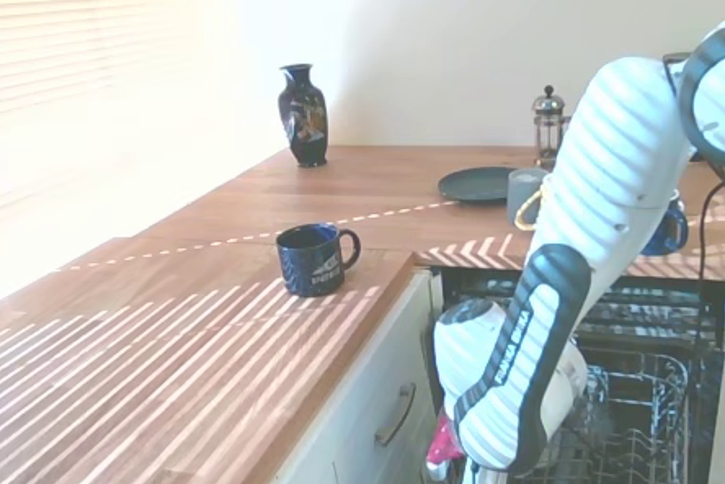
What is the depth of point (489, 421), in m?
0.648
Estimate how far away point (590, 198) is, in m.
0.599
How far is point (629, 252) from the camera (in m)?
0.606
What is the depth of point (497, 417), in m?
0.642
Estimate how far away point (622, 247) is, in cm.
59.9
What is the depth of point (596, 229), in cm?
59.7
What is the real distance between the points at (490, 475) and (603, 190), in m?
0.371
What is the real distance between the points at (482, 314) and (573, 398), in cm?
13.6
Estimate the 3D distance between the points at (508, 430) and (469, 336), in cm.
12.9
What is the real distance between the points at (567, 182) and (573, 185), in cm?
1.0
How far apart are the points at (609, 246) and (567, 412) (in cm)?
19.4
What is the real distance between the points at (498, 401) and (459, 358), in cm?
10.8
